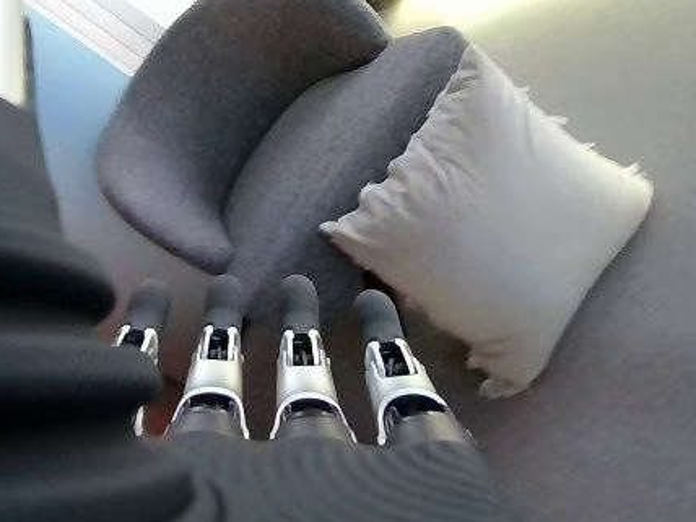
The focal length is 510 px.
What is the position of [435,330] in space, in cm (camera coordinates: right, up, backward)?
(16.5, -13.3, -111.1)

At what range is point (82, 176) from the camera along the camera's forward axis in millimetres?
1398

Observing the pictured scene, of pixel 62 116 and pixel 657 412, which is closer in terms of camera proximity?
pixel 657 412

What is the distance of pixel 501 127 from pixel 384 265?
0.917 feet

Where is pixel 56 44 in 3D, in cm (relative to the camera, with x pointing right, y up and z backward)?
(-82.8, 61.5, -125.5)

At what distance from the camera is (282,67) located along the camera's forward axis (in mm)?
1253

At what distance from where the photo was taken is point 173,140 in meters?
1.267

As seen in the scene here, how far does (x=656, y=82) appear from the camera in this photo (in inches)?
41.69

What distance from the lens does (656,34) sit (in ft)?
3.661

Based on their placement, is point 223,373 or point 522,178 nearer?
point 223,373

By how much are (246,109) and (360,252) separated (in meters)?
0.684

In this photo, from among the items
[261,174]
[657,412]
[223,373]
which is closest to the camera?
[223,373]

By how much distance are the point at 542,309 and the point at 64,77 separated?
1.322m

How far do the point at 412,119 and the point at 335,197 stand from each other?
0.652 feet

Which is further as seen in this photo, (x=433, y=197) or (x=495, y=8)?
(x=495, y=8)

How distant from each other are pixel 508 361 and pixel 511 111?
0.396 m

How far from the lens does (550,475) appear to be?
0.848 meters

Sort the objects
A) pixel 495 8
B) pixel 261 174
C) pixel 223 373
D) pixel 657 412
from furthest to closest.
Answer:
pixel 495 8 > pixel 261 174 > pixel 657 412 > pixel 223 373

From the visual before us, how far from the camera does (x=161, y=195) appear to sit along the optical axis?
1.091 m

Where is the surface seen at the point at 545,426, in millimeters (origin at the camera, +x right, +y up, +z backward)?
(279, -237, -882)

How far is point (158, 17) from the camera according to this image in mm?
2167

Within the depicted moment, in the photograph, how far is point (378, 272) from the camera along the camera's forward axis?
0.894 m

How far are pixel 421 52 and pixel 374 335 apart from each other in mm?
897
